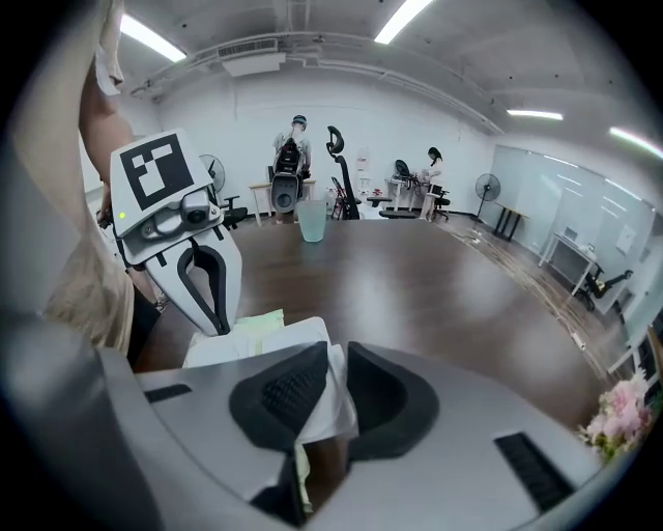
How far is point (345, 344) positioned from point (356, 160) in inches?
135.01

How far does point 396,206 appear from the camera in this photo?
10.712 ft

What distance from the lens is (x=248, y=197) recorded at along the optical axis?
2795 millimetres

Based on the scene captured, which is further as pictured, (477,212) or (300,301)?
(477,212)

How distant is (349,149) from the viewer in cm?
265.5

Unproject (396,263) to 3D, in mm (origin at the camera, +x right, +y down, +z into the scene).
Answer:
(138, -2, 338)

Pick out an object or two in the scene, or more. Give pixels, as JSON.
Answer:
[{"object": "white lid", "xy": [323, 399]}]

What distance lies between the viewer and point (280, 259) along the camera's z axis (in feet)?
1.157

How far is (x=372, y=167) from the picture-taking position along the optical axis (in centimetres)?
288.3

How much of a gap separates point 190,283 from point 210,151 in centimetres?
382.7

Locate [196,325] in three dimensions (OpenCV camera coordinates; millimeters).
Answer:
(-137, 59, 118)

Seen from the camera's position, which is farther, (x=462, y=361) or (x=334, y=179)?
(x=334, y=179)

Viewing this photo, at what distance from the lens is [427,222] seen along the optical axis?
603mm

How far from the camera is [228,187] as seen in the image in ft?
8.572

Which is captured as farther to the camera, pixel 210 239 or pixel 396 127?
pixel 396 127

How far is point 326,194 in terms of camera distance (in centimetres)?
303.2

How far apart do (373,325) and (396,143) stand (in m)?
3.804

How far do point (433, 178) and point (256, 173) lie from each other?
379.0 cm
